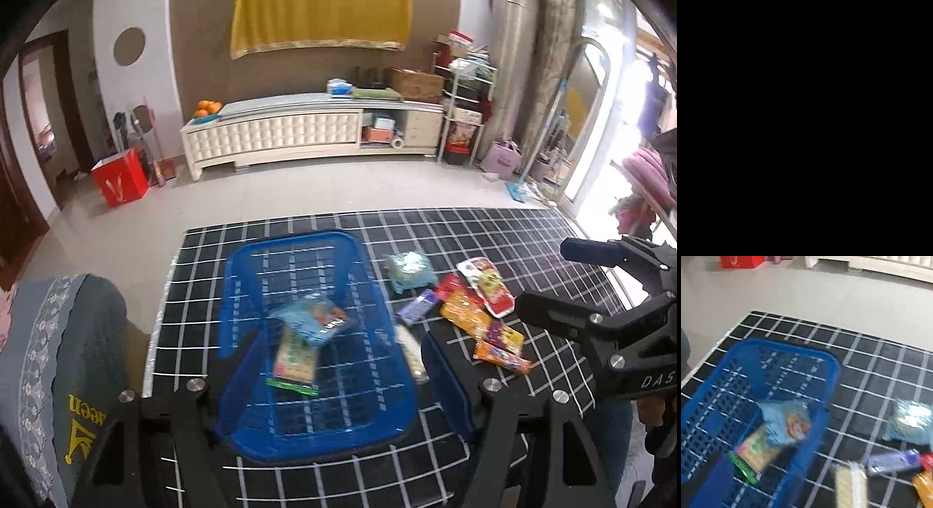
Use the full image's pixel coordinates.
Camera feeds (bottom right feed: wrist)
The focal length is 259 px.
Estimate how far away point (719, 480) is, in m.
0.094
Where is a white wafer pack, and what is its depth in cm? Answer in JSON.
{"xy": [851, 496], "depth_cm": 33.2}
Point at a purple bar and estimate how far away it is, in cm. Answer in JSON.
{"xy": [892, 460], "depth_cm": 35.9}
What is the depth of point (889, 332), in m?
1.241
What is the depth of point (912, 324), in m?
1.274
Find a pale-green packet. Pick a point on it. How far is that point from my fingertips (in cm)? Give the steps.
Where the fingertips would meet: pixel (834, 453), depth ≈ 12.9 cm
Pale-green packet: pixel (910, 420), depth ≈ 38.5 cm
Ahead = object depth − fingertip depth = 38.5 − 12.9 = 25.6 cm
Right of the fingertips ≈ 12.0 cm
Down from the fingertips ≈ 2.2 cm
Straight-line distance = √(ahead² + right² + down²) = √(25.6² + 12.0² + 2.2²) = 28.4 cm
